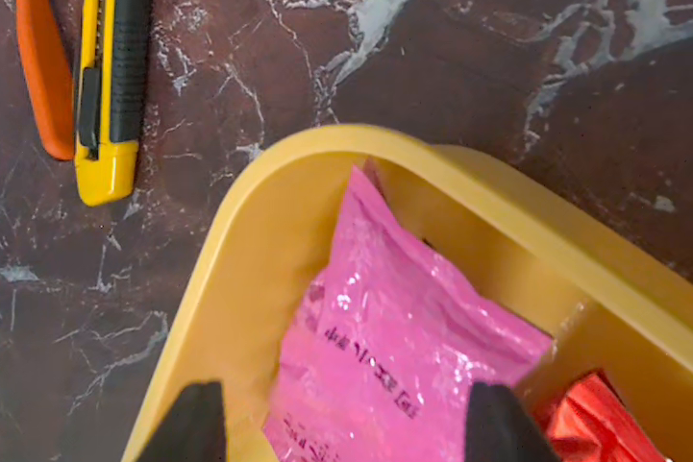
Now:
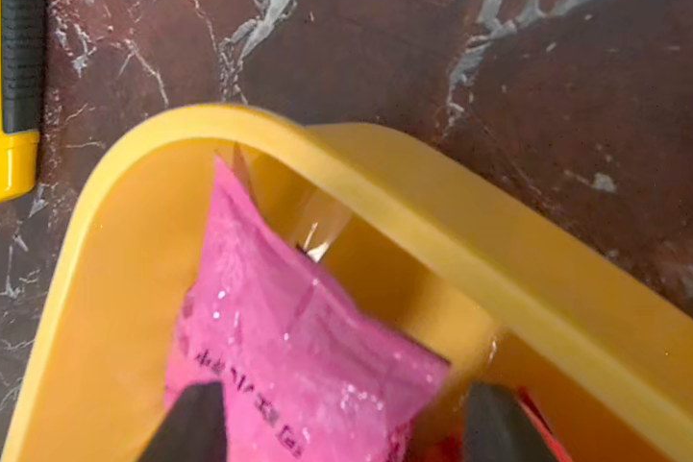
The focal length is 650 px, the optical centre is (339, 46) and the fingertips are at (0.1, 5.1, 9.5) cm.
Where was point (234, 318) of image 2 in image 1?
[362, 300]
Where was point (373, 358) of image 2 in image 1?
[482, 335]
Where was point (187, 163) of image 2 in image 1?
[320, 173]
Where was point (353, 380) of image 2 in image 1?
[465, 352]
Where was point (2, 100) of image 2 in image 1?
[110, 112]
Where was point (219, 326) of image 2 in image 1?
[347, 307]
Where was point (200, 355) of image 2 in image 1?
[328, 332]
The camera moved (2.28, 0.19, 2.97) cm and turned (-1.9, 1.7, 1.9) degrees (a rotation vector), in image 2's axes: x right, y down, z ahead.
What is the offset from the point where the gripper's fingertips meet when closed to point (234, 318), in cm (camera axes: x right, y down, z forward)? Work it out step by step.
In image 1: (362, 300)
Lens distortion: small
Corrected for the turn = (362, 300) rotated by (1.9, -1.7, -1.9) degrees = (350, 275)
Shift in x = 350 − 234 = 116 px
Pixels from centre = 350 − 339 = 11 px
Depth = (focal length × move right − pixels from centre × move ahead) ÷ shift = (650 × 2.28 − 11 × 2.97) ÷ 116 = (1482 − 32.67) ÷ 116 = 1449.33 ÷ 116 = 12.5 cm
Right of the camera ≈ -2.0 cm
Down from the camera ≈ 4.9 cm
Offset = (right, down, depth) − fingertips = (-2.0, 4.9, 12.5) − (0.1, 5.1, 9.5) = (-2.1, -0.2, 3.0) cm
Would the fingertips close on that exact spot? no
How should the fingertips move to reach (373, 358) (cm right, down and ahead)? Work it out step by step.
In image 1: (482, 335)
Lens distortion: small
Corrected for the turn = (482, 335) rotated by (1.9, -1.7, -1.9) degrees = (469, 303)
Shift in x = 469 − 373 = 96 px
Pixels from centre = 469 − 339 = 130 px
Depth = (focal length × move right − pixels from centre × move ahead) ÷ shift = (650 × 2.28 − 130 × 2.97) ÷ 96 = (1482 − 386.1) ÷ 96 = 1095.9 ÷ 96 = 11.4 cm
Right of the camera ≈ 0.6 cm
Down from the camera ≈ 5.1 cm
Offset = (right, down, depth) − fingertips = (0.6, 5.1, 11.4) − (0.1, 5.1, 9.5) = (0.5, 0.0, 1.9) cm
Would the fingertips close on that exact spot? no
